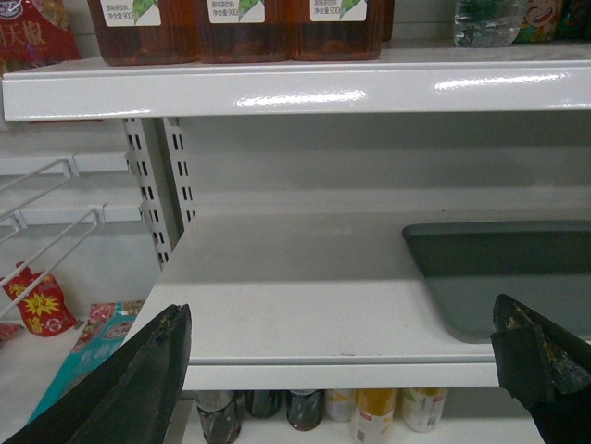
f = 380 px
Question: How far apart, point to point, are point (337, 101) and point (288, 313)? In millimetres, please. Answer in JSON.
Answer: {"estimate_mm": 286}

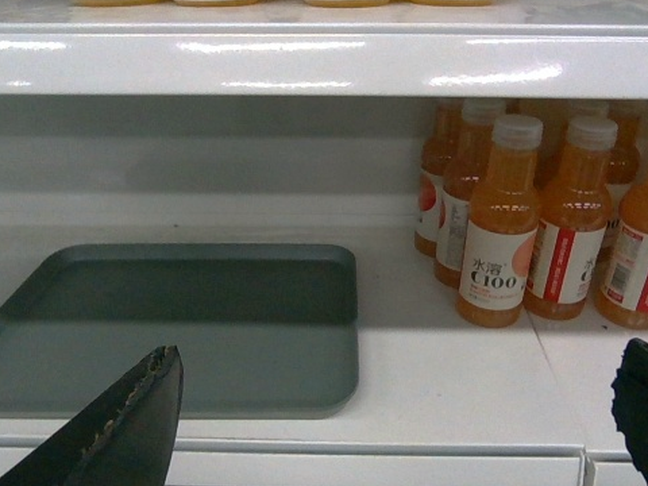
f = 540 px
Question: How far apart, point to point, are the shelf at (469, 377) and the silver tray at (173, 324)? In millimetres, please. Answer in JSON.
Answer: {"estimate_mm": 282}

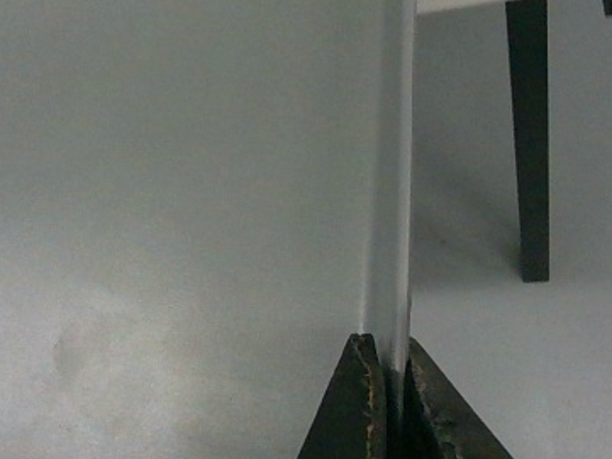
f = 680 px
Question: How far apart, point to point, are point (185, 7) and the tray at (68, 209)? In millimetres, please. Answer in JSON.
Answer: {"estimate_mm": 50}

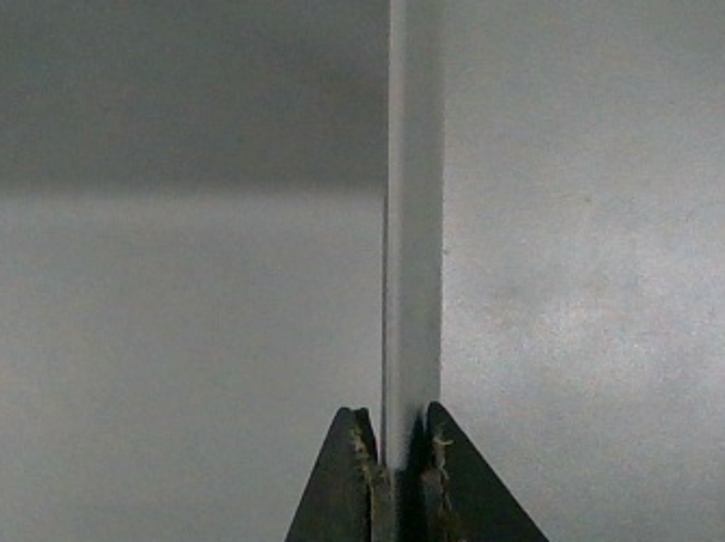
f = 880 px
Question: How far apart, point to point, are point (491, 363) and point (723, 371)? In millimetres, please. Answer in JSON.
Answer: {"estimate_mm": 32}

